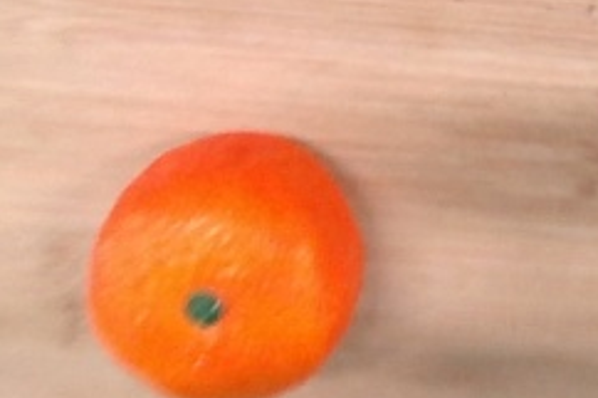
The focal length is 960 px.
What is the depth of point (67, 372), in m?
0.29
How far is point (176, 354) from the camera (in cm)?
22.8
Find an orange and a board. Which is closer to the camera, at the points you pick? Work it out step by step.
Orange: at (226, 268), depth ≈ 22.2 cm
Board: at (586, 179), depth ≈ 26.8 cm
Compare the depths: 22.2 < 26.8
Closer: orange
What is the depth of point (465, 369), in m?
0.29
